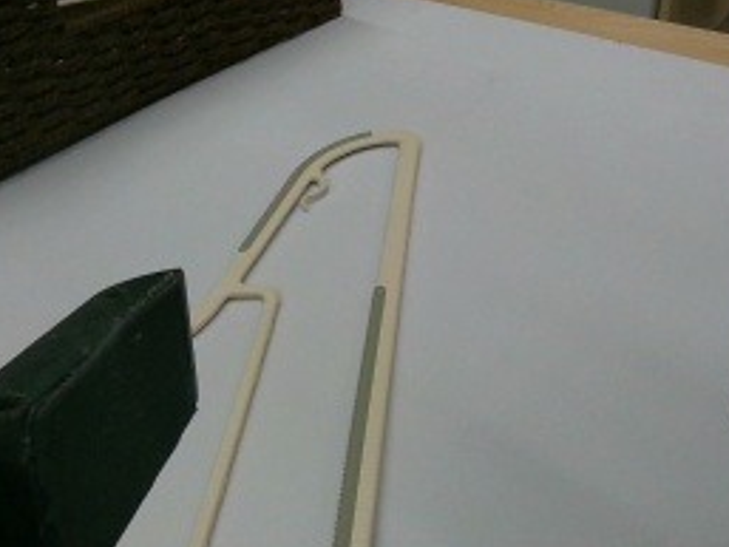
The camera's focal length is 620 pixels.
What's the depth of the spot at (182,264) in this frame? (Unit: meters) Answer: 0.325 m.
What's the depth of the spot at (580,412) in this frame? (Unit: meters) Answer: 0.227 m.
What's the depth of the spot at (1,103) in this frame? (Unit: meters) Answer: 0.386 m.
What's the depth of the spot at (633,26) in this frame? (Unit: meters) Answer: 0.489 m.
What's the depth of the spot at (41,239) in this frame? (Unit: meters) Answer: 0.358 m.
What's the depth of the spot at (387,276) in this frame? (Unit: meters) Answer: 0.291 m.
